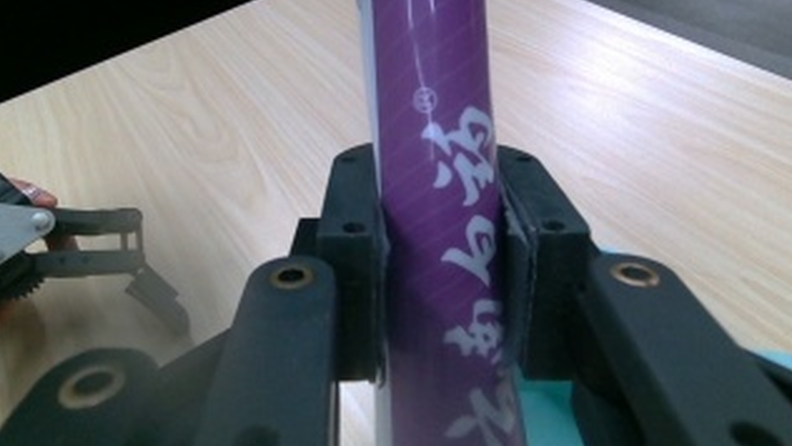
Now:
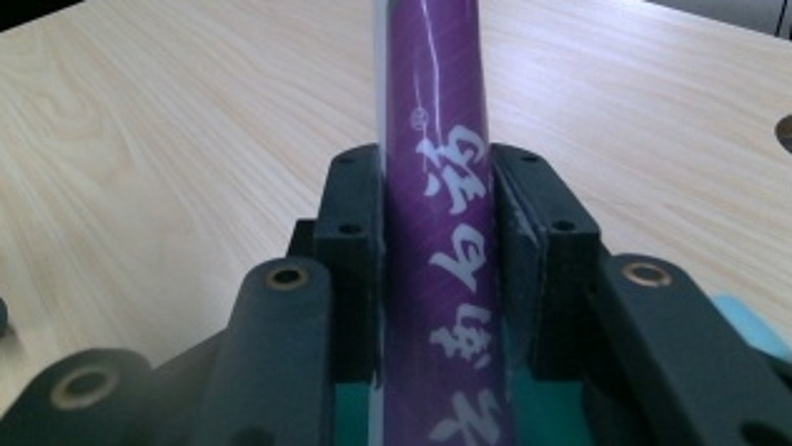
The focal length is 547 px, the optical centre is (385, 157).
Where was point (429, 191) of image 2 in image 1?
moved
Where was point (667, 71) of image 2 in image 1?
[754, 140]
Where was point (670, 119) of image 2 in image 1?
[753, 191]
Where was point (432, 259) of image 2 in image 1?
moved
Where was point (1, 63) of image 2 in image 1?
[142, 79]
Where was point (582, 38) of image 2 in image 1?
[673, 97]
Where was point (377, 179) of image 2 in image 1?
on the gripper
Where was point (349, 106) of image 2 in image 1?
hidden
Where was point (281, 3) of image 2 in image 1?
hidden
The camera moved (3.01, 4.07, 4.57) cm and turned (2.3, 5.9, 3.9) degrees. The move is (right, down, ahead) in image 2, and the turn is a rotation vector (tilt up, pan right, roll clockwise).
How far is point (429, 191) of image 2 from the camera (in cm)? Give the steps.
In image 1: it moved, so can't triangulate
Estimated depth ≈ 8.7 cm
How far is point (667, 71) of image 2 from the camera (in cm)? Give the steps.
In image 1: (754, 140)
Lens distortion: small
With the camera's turn undone = (754, 140) rotated by (-2.3, -5.9, -3.9) degrees = (676, 141)
Disparity in y = 141 - 71 = 70 px
Pixels from centre = 141 - 157 = -16 px
Depth = (focal length × move down - pixels from centre × move ahead) / disparity = (547 × 4.07 - (-16) × 4.57) / 70 = (2226.29 - (-73.12)) / 70 = 2299.41 / 70 = 32.8 cm
